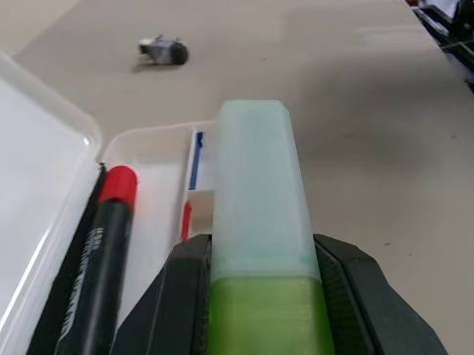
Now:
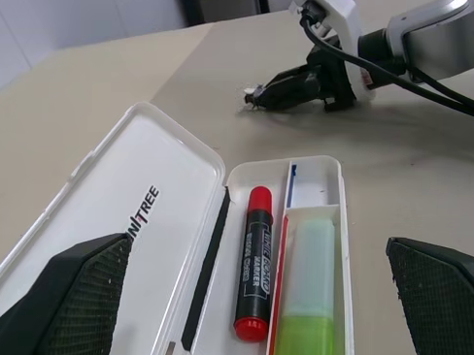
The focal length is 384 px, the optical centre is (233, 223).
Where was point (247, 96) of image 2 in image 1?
[142, 47]
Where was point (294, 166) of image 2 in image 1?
[200, 134]
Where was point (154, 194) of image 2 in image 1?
out of view
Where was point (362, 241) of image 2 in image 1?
hidden
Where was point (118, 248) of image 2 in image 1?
on the gripper
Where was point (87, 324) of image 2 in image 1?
on the gripper
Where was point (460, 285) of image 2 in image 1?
on the gripper
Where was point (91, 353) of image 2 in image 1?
on the gripper
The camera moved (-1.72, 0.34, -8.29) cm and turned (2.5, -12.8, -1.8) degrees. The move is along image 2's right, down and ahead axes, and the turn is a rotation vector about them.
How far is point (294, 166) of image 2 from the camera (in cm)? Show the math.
In image 1: (200, 134)
Lens distortion: small
Corrected for the turn = (200, 134) rotated by (-2.5, 12.8, 1.8) degrees = (289, 151)
Parallax in y = 151 - 166 = -15 px
Pixels from centre = 151 - 223 = -72 px
Depth = (focal length × move down - pixels from centre × move ahead) / parallax = (384 × 0.34 - (-72) × (-8.29)) / (-15) = (130.56 - 596.88) / (-15) = -466.32 / (-15) = 31.1 cm
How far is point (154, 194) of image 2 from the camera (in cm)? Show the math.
In image 1: out of view, so can't triangulate
Depth ≈ 25.4 cm
